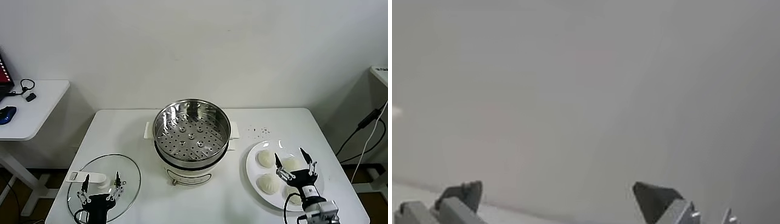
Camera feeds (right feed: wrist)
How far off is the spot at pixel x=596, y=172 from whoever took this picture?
about 63.4cm
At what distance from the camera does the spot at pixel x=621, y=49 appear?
about 59.7cm
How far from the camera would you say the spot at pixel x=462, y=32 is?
about 58.6cm
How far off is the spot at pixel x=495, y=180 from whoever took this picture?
about 63.3cm
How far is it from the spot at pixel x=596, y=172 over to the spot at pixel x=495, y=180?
about 16.2cm
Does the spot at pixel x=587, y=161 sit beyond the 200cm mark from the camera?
no
